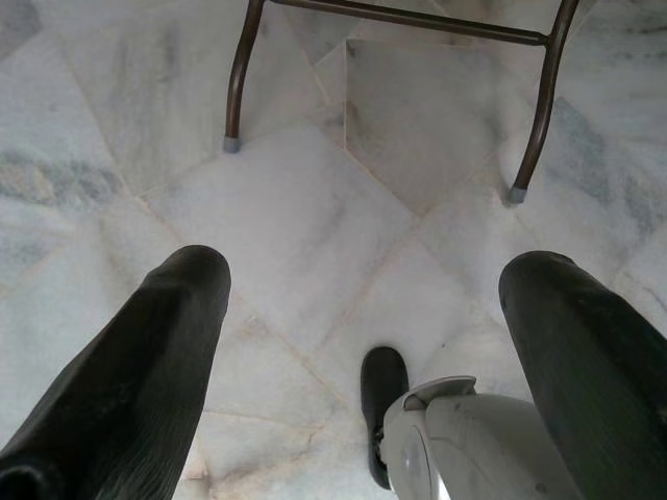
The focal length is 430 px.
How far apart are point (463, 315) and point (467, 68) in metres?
0.41

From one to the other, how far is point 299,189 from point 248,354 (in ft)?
0.86

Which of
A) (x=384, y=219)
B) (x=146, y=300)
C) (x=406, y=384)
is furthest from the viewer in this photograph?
(x=384, y=219)

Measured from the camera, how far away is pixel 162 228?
0.66 metres

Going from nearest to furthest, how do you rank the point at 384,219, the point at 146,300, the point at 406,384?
1. the point at 146,300
2. the point at 406,384
3. the point at 384,219

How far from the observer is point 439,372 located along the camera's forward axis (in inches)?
24.49

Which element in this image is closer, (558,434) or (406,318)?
(558,434)

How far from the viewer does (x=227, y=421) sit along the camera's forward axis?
0.61 metres

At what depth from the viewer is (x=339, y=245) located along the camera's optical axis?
65.3 cm

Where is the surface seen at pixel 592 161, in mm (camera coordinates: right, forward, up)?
(418, 686, 145)

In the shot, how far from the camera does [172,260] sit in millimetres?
92

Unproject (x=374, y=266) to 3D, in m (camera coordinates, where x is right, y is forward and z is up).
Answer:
(0.059, 0.648, -0.023)

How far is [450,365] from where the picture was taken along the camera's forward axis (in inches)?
24.57

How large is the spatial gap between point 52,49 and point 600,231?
3.122ft

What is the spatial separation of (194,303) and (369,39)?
0.75m

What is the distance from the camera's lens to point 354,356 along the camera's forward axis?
0.62 m

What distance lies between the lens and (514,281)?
0.325ft

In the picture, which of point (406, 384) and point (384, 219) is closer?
point (406, 384)

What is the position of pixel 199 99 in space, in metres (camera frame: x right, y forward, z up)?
(-0.224, 0.697, 0.249)

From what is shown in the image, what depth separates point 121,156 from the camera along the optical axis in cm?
68.0

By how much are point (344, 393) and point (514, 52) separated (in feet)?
2.06

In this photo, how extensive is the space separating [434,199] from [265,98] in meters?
0.32

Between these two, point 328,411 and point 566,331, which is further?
point 328,411
